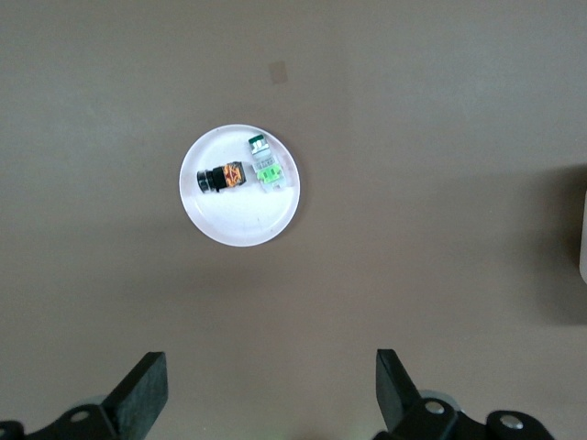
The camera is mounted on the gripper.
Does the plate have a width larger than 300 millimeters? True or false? False
